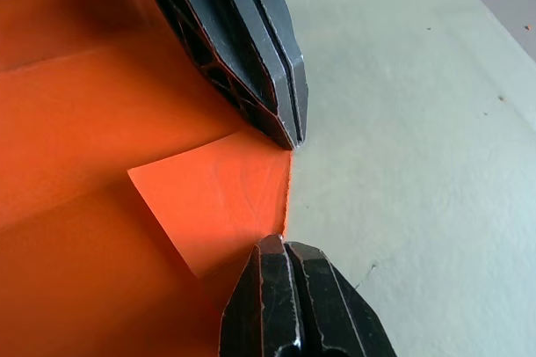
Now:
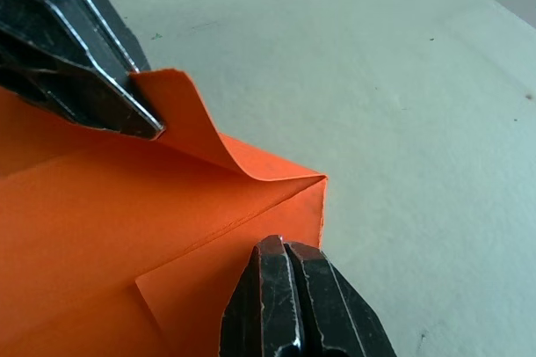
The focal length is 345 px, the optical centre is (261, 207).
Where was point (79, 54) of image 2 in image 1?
moved
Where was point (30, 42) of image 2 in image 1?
moved
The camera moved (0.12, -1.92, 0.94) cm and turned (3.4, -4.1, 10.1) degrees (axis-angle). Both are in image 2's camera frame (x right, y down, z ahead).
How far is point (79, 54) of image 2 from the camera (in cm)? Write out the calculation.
Same point in image 1: it moved, so can't triangulate
Depth ≈ 7.1 cm
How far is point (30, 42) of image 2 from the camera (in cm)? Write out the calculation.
Same point in image 1: it moved, so can't triangulate
Depth ≈ 6.8 cm
